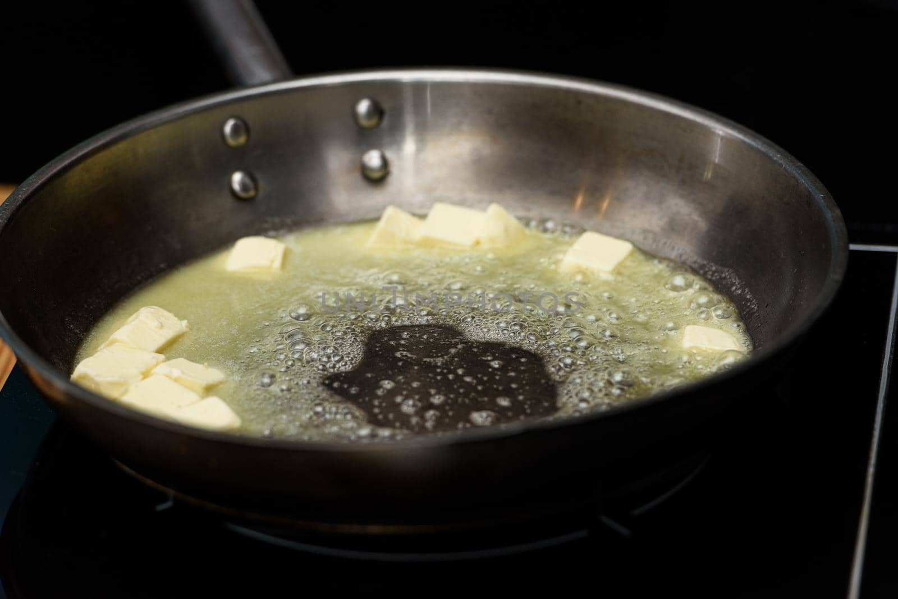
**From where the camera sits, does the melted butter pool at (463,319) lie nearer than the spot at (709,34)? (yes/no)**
Yes

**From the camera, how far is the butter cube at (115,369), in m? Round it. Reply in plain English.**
The butter cube at (115,369) is at a depth of 0.41 m.

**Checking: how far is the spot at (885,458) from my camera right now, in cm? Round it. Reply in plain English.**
The camera is separated from the spot at (885,458) by 38 cm.

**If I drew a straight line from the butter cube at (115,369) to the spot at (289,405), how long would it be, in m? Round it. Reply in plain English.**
The spot at (289,405) lies at a distance from the butter cube at (115,369) of about 0.05 m.

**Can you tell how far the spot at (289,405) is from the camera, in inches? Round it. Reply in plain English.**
In camera coordinates, the spot at (289,405) has a depth of 16 in.

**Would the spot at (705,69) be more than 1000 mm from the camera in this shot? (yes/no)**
No

